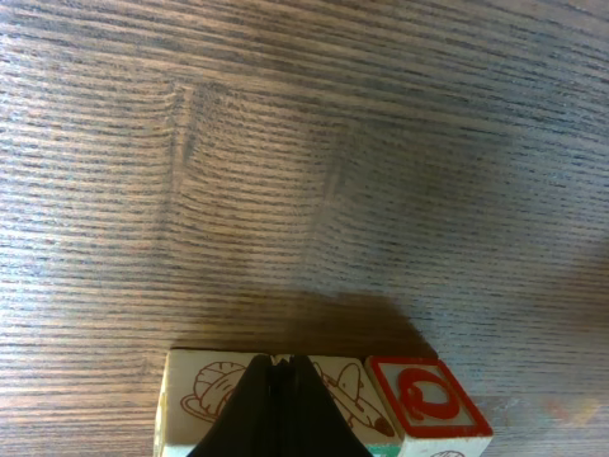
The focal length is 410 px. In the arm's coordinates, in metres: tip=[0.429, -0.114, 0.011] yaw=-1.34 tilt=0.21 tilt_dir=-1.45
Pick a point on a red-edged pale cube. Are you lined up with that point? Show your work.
Red-edged pale cube: pixel (443, 427)
Spot straight below the gripper: (265, 312)
Offset right in the image ≈ 0.044 m
Offset up in the image ≈ -0.024 m
Image right, in the arm's axes = (cos(yaw), sin(yaw)) = (cos(-1.34), sin(-1.34)) = (0.229, -0.973)
Image up, in the arm's axes = (-sin(yaw), cos(yaw)) = (0.973, 0.229)
Move = offset right × image right + offset up × image up = 0.044 × (0.229, -0.973) + (-0.024) × (0.973, 0.229) = (-0.013, -0.048) m
Target = tip + move = (0.429, -0.114) + (-0.013, -0.048) = (0.416, -0.162) m
Distance to move = √((-0.013)² + (-0.048)²) = 0.050 m
Lined up (within 0.02 m)? 0.050 ≥ 0.02, so no
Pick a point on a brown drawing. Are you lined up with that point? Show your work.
Brown drawing: pixel (221, 373)
Spot straight below the gripper: (265, 312)
Offset right in the image ≈ -0.014 m
Offset up in the image ≈ -0.010 m
Image right, in the arm's axes = (cos(yaw), sin(yaw)) = (cos(-1.34), sin(-1.34)) = (0.229, -0.973)
Image up, in the arm's axes = (-sin(yaw), cos(yaw)) = (0.973, 0.229)
Move = offset right × image right + offset up × image up = -0.014 × (0.229, -0.973) + (-0.010) × (0.973, 0.229) = (-0.013, 0.011) m
Target = tip + move = (0.429, -0.114) + (-0.013, 0.011) = (0.416, -0.103) m
Distance to move = √((-0.013)² + 0.011²) = 0.017 m
Lined up (within 0.02 m)? 0.017 < 0.02, so yes
